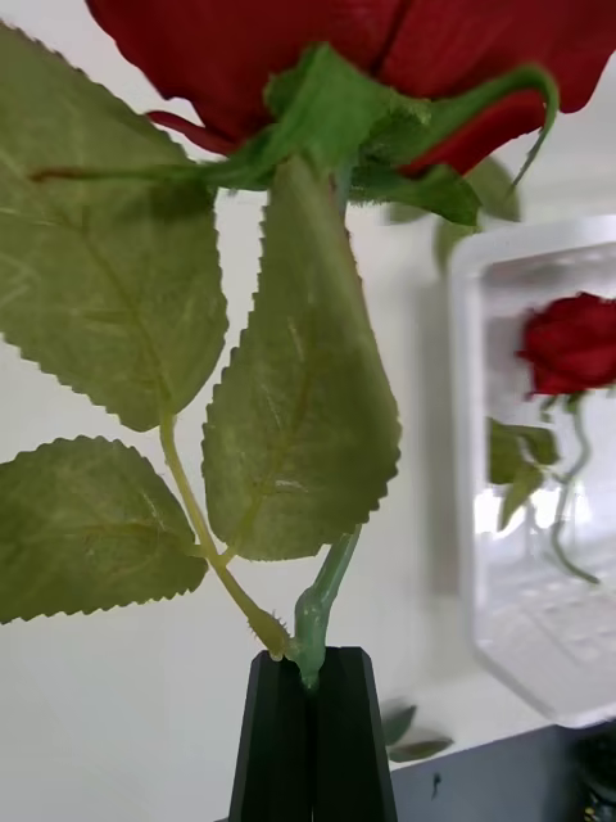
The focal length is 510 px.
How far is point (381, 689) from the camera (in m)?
0.476
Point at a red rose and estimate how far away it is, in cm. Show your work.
Pixel: (570, 343)
Edges: (567, 298), (567, 393)
Apparent span = 393 − 298 = 95 px
Physical span ≈ 6.8 cm
Distance = focal length × physical span ÷ apparent span = 510 × 6.8 ÷ 95 = 36.5 cm
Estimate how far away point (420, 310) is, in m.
0.376
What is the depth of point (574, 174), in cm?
36.5
